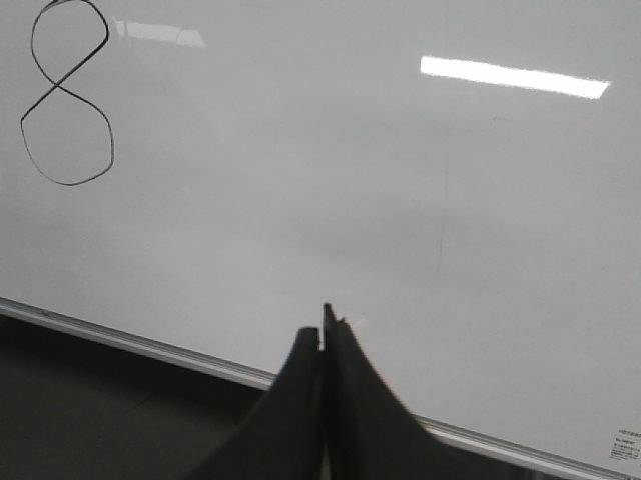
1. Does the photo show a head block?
No.
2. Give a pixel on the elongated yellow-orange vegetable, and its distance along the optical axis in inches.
Can't see any elongated yellow-orange vegetable.
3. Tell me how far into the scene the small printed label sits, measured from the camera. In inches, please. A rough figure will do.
15
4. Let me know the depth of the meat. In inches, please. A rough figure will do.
No meat in view.
